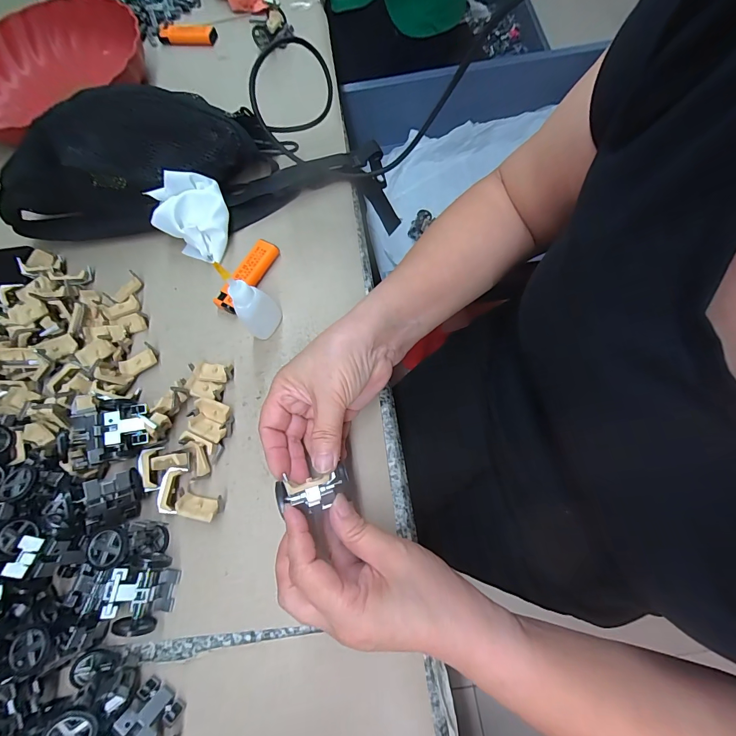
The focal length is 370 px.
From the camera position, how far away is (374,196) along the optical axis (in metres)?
0.451

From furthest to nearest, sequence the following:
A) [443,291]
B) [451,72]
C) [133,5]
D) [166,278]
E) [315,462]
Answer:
[451,72] > [133,5] > [166,278] > [443,291] > [315,462]

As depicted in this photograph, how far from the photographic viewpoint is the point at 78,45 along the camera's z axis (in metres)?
0.537

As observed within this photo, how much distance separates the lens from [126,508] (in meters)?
0.291

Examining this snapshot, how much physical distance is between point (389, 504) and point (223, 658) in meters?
0.157

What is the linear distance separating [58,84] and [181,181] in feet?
1.404

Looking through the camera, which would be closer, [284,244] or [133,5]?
[284,244]

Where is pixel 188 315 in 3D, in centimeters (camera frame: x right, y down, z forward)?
(-17.9, -5.2, 36.4)

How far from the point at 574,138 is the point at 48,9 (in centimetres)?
73.9

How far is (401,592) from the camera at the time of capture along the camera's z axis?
0.666ft

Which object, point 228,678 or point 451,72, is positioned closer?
point 228,678

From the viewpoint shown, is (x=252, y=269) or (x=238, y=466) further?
(x=252, y=269)

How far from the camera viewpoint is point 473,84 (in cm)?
66.2

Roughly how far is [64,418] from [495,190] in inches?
16.54

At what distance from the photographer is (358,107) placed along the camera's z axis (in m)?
0.690

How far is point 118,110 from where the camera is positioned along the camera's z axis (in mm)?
340

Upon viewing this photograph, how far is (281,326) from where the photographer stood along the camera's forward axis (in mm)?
345

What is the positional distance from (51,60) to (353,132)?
482 mm

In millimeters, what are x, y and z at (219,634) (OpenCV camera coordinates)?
(-108, 194, 267)

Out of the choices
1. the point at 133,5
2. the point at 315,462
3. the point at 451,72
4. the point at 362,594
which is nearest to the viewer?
the point at 362,594

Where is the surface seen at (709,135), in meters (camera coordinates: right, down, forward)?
(0.135, -0.092, 0.145)

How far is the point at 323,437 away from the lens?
0.249m
